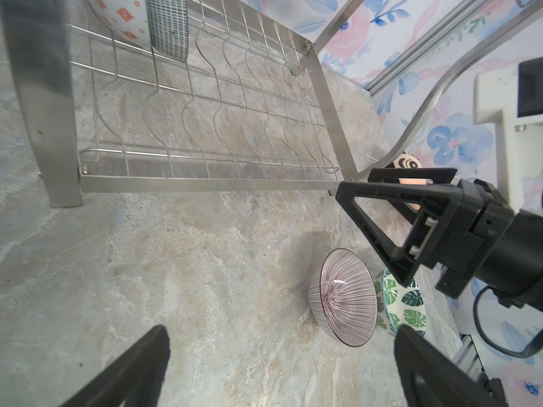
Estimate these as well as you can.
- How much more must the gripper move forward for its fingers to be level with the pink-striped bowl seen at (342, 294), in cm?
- around 19.9 centimeters
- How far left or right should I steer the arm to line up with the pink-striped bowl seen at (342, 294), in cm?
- right 9.1 centimeters
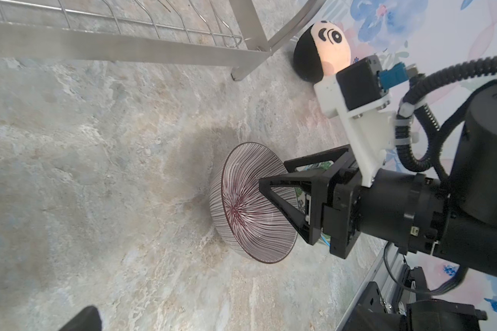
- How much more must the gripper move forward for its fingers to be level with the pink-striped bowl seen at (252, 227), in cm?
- around 17.4 centimeters
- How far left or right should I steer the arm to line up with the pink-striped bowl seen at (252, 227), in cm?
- right 3.1 centimeters
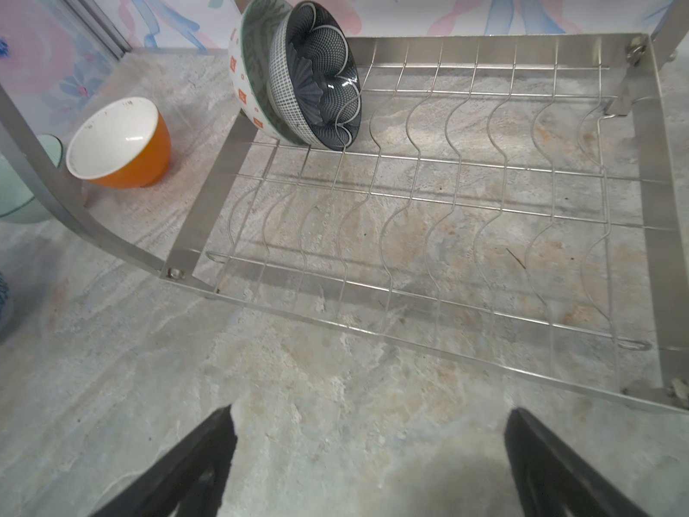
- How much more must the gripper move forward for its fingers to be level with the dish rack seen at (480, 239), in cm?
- around 19.1 centimeters
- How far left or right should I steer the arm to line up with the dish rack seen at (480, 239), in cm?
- right 10.8 centimeters
